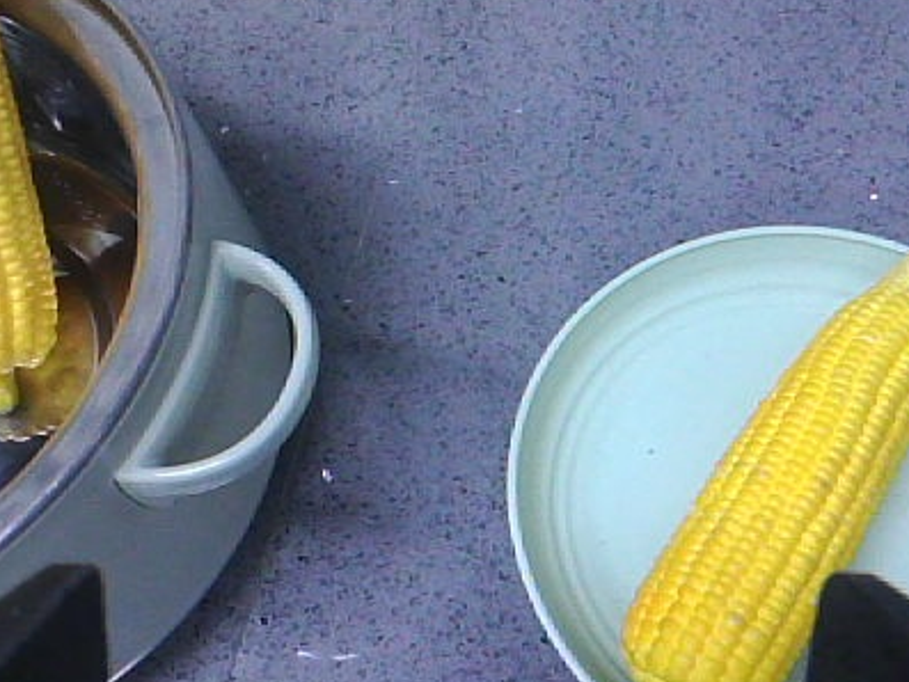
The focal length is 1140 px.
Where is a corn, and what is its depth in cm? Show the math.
Pixel: (720, 623)
Opposite edges: (741, 435), (871, 516)
Span in the image = √((871 - 741)² + (516 - 435)²) = 153 px
Actual span ≈ 4.6 cm
Depth = focal length × actual span / span in the image = 1140 × 4.6 / 153 = 34.3 cm
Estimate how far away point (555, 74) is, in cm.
49.1
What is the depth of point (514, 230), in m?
0.459
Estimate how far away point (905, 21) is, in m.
0.491
